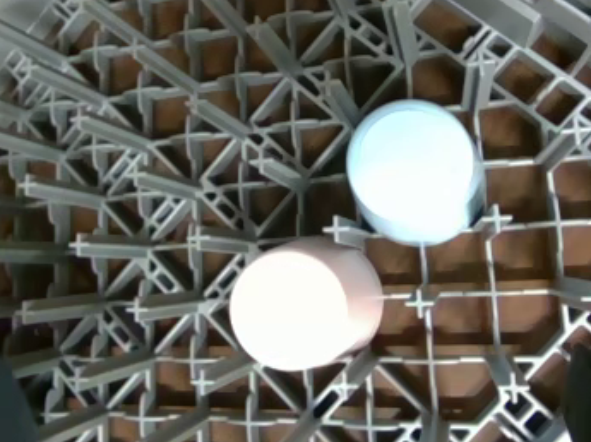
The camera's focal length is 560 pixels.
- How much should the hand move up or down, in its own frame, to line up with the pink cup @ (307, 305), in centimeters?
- For the arm to point straight at the pink cup @ (307, 305), its up/down shift in the gripper's frame is 8.7 centimeters down.
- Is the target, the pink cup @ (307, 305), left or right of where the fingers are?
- The pink cup @ (307, 305)? right.
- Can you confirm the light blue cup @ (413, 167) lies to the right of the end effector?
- Yes
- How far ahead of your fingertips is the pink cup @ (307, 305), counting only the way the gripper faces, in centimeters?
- Roughly 14.5 centimeters ahead of the tips.
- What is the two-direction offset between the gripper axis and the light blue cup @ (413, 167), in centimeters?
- Shift 5.9 centimeters to the right and 2.4 centimeters down.
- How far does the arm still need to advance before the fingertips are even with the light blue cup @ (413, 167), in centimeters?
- About 16.3 centimeters, forward only.
